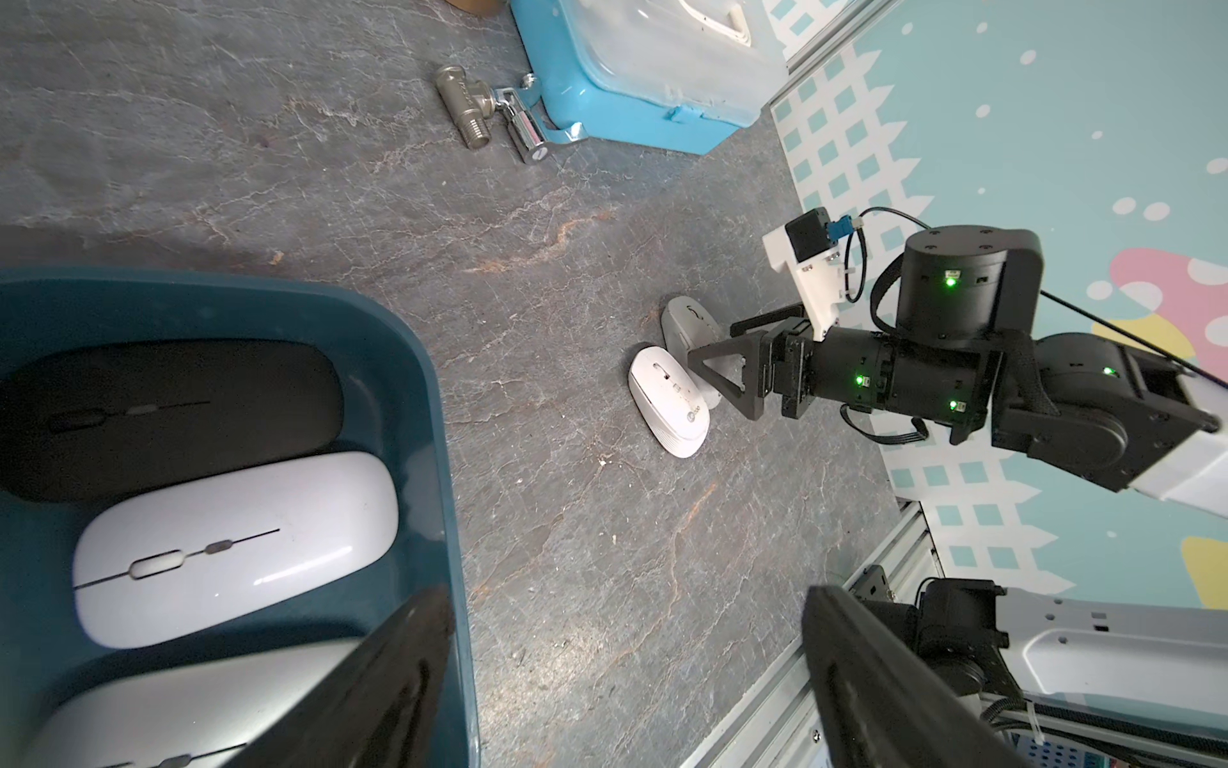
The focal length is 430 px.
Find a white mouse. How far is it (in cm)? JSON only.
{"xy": [211, 548], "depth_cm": 17.9}
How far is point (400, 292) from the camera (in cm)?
28.0
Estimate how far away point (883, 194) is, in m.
0.696
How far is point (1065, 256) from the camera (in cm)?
54.7
